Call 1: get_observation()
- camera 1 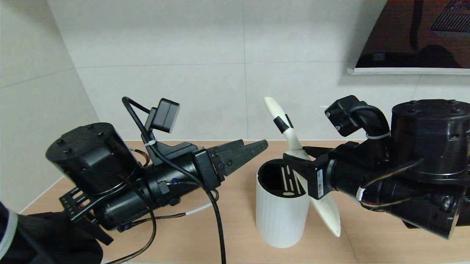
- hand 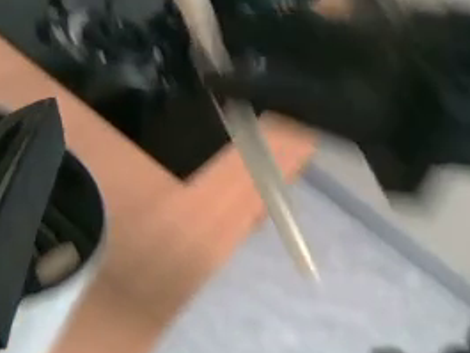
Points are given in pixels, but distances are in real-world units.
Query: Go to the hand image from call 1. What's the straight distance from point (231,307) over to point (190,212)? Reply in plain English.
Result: Roughly 1.10 metres in a straight line.
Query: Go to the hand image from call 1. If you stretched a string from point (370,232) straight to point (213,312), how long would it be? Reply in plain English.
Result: 0.86 metres or so.
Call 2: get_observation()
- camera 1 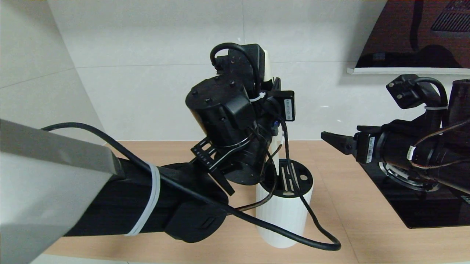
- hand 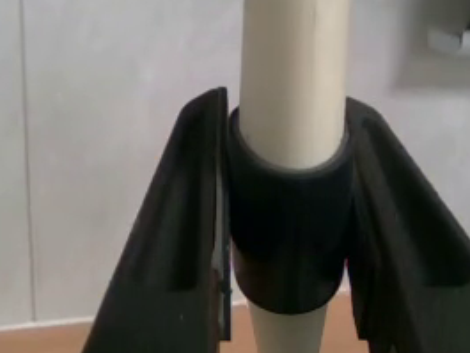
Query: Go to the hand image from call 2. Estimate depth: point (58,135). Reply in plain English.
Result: Looks like 0.62 metres.
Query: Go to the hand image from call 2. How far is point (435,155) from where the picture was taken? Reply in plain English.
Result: That's 0.80 metres.
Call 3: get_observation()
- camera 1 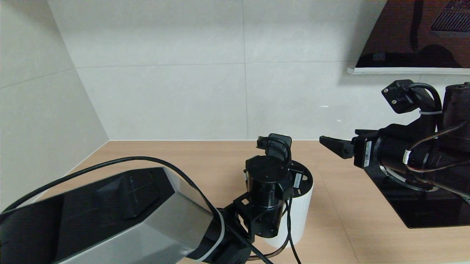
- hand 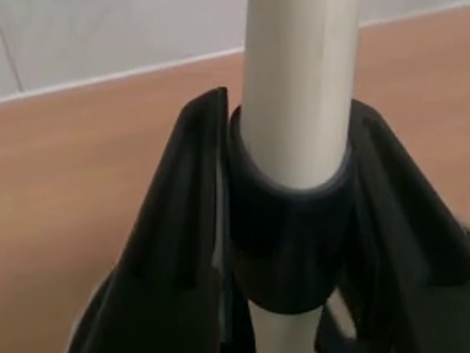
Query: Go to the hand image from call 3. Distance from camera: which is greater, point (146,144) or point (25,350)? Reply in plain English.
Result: It would be point (146,144).
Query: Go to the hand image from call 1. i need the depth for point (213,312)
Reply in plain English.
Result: The camera is 1.69 metres from point (213,312).
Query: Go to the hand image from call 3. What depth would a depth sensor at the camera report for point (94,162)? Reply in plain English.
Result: Its depth is about 0.52 metres.
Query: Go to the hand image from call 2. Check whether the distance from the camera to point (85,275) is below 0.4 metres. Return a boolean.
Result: false
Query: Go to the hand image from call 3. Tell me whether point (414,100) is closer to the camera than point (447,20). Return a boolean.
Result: true
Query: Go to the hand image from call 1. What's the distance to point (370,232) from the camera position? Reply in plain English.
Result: The depth is 2.29 metres.
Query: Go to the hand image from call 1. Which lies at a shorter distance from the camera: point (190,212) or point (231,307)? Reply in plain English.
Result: Point (190,212) is the nearer one.
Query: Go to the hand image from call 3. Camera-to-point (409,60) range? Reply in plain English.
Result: Estimated at 0.65 metres.
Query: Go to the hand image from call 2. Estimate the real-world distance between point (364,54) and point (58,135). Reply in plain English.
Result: Looks like 0.37 metres.
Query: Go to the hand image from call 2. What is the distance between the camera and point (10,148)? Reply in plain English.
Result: Estimated at 0.62 metres.
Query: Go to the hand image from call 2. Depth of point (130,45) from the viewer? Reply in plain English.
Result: Somewhere near 0.60 metres.
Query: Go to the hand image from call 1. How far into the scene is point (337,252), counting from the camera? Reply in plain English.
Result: Looks like 2.14 metres.
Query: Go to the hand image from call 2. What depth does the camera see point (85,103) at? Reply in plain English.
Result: It's about 0.62 metres away.
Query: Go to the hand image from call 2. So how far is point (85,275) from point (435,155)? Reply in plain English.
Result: About 0.50 metres, straight-line.
